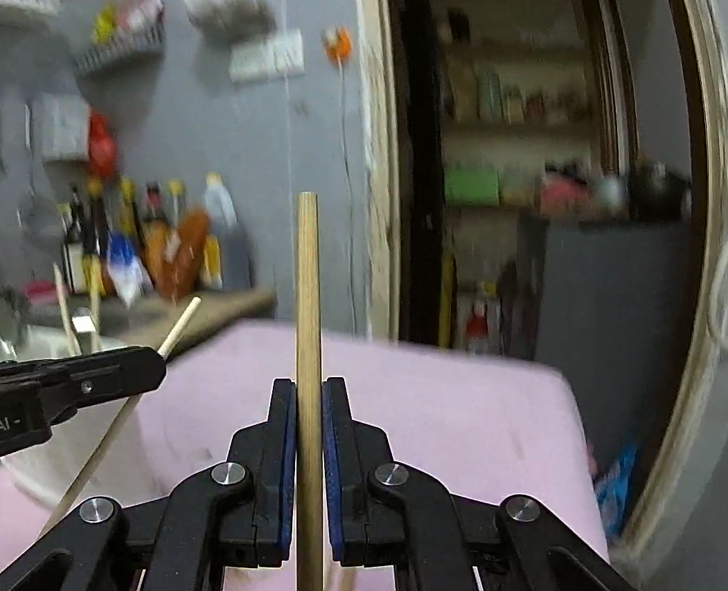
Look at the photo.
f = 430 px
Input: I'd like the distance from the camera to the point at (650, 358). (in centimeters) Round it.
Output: 103 centimeters
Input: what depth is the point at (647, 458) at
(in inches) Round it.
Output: 34 inches
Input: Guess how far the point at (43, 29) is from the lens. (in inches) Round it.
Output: 27 inches
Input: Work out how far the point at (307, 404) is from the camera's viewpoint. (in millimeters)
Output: 112 millimeters
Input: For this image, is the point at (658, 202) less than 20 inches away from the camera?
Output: no
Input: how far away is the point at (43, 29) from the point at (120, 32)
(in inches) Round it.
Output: 9 inches
